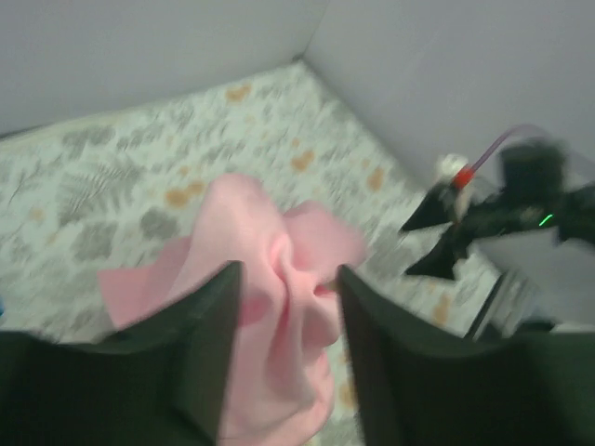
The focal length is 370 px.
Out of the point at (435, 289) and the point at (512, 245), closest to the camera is the point at (435, 289).
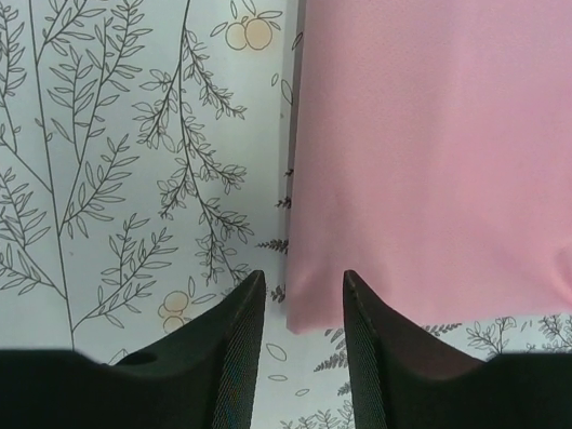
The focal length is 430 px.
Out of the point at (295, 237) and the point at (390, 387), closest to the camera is the point at (390, 387).
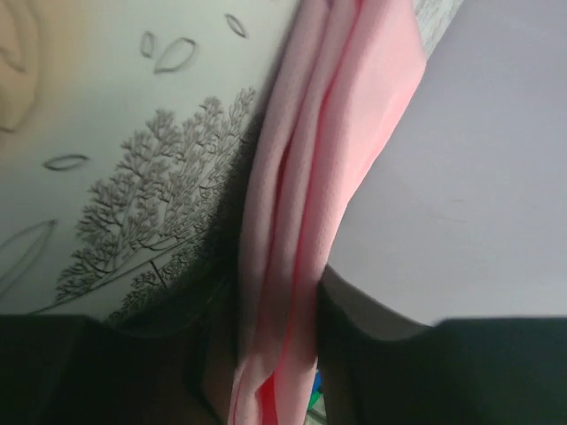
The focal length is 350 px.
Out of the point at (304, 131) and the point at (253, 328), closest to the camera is the point at (304, 131).
